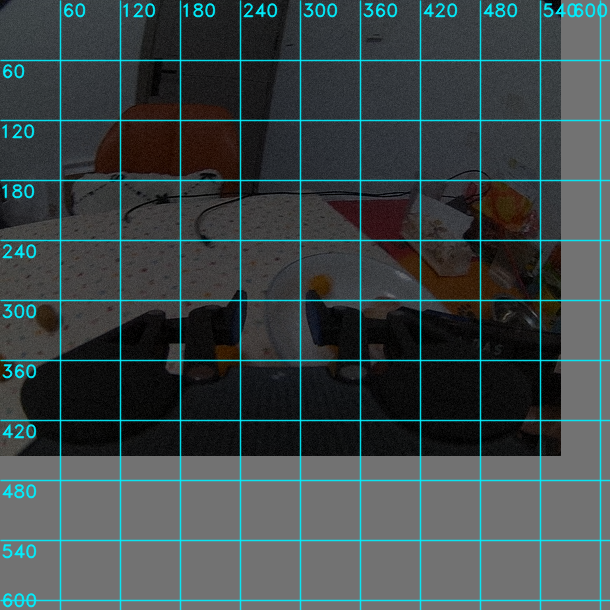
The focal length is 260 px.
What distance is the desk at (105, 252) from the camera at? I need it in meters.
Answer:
Estimated at 0.301 m.
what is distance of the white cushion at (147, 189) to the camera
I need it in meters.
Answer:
The white cushion at (147, 189) sits about 0.664 m away.
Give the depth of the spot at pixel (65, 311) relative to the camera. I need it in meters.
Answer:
Close to 0.203 m.
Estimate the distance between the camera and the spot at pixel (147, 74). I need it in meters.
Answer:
It's about 1.159 m away.
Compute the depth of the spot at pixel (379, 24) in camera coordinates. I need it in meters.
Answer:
Roughly 0.770 m.
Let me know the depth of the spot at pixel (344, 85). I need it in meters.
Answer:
It's about 1.048 m away.
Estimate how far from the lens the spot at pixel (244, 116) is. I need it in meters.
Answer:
The camera is 1.602 m from the spot at pixel (244, 116).
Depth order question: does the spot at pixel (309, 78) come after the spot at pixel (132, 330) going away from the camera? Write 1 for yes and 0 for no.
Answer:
1
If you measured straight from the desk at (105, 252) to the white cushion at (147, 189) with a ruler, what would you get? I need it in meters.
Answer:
Around 0.415 m.
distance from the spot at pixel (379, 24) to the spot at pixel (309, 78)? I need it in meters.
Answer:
My estimate is 0.535 m.
